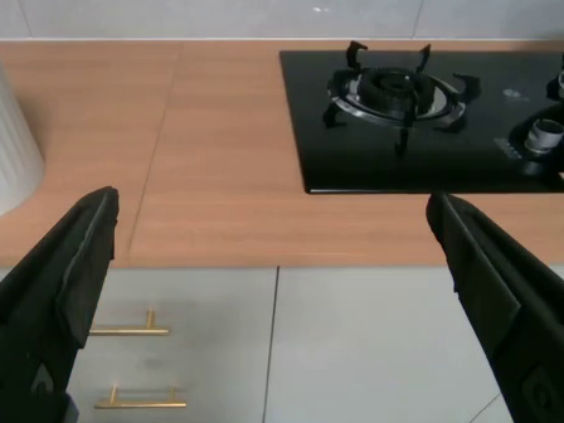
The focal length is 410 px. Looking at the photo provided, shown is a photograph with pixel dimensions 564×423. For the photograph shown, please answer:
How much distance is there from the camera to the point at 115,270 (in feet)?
1.34

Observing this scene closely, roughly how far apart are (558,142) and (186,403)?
0.69m

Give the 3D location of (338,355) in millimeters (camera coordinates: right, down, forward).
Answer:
(82, 215, 617)

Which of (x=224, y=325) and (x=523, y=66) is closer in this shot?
(x=224, y=325)

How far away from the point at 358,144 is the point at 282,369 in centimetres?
35.9

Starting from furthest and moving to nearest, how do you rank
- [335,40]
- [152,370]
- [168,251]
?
[335,40]
[152,370]
[168,251]

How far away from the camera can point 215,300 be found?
475 mm

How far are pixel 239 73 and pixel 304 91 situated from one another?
0.13m

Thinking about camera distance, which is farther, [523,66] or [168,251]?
[523,66]

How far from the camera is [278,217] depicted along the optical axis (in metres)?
0.45

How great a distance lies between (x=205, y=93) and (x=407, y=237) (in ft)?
1.31

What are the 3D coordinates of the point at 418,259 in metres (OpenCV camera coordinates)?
(0.138, 0.050, 0.432)

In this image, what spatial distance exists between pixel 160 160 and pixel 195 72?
10.80 inches

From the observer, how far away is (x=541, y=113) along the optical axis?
0.67 m

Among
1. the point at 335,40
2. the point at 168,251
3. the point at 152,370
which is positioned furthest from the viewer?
the point at 335,40

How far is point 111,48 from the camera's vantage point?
77.9cm

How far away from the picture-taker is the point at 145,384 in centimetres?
64.7

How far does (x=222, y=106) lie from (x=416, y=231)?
0.35 meters

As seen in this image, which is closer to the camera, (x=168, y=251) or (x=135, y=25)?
(x=168, y=251)

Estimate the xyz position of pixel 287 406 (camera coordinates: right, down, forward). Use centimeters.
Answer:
(0.9, 36.3, 76.4)

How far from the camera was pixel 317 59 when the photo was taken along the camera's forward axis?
76.6 cm

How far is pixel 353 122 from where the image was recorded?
60.6cm

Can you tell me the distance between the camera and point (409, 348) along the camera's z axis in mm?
615
